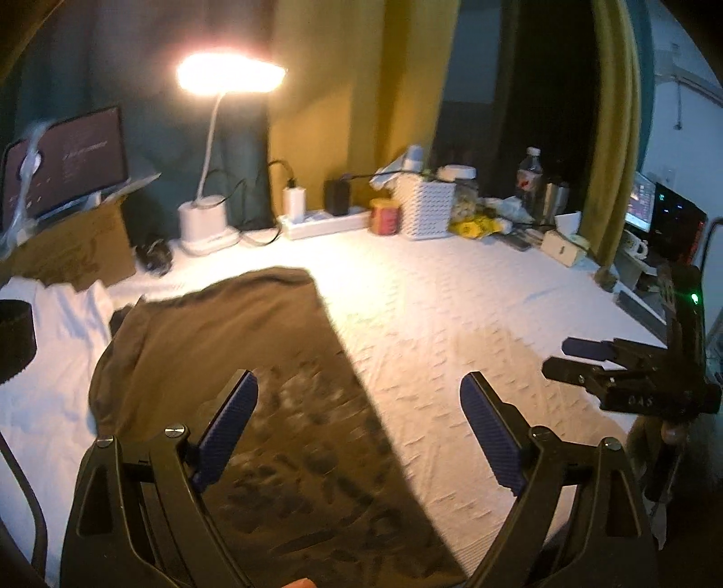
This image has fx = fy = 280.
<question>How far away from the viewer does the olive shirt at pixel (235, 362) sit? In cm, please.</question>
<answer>22 cm.</answer>
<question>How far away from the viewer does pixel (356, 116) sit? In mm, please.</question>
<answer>I'd estimate 450 mm.</answer>
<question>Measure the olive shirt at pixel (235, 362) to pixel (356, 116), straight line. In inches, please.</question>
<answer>Roughly 19 in in a straight line.</answer>
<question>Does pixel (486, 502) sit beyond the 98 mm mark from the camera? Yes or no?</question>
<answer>yes</answer>
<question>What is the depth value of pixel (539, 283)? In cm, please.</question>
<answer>Roughly 42 cm.</answer>
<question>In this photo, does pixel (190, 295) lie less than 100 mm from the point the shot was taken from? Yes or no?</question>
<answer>no</answer>
